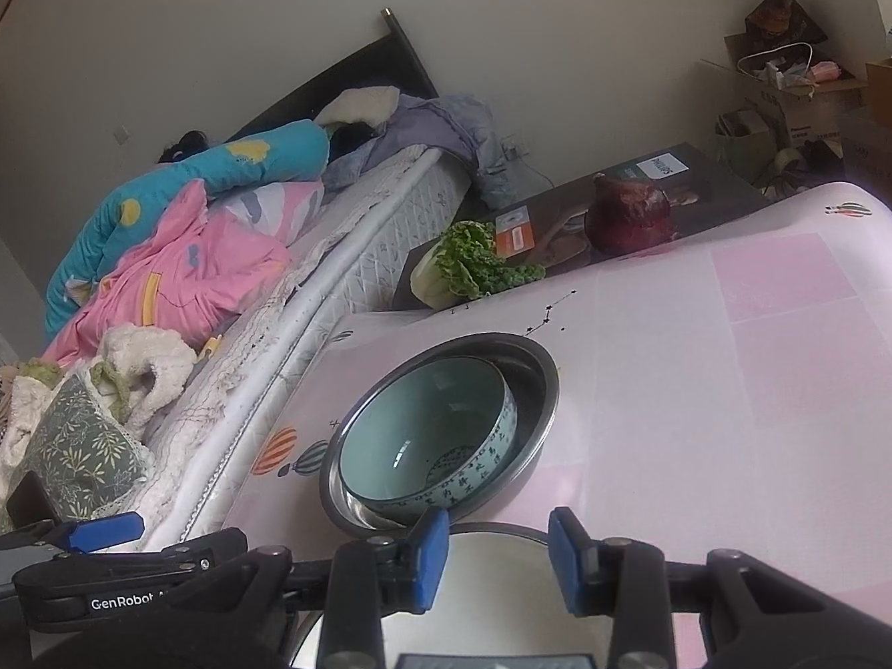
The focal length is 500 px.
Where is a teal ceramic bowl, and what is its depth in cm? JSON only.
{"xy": [434, 435], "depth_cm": 33.7}
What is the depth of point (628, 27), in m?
1.27
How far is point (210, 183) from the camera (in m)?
0.87
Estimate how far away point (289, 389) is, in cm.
68.5
